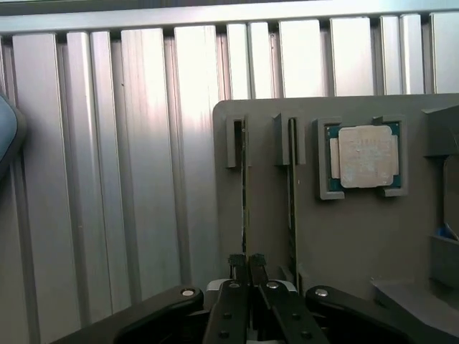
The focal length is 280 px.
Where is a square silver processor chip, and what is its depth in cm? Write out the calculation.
Position in the image: (367, 147)
Opposite edges: (366, 125), (369, 187)
Apparent size = √((369 − 366)² + (187 − 125)²) = 62 px
True size ≈ 4.2 cm
Distance = focal length × true size / apparent size = 280 × 4.2 / 62 = 19.0 cm
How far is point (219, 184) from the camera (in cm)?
20.7
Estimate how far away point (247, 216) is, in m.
0.200
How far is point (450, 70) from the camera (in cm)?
21.5
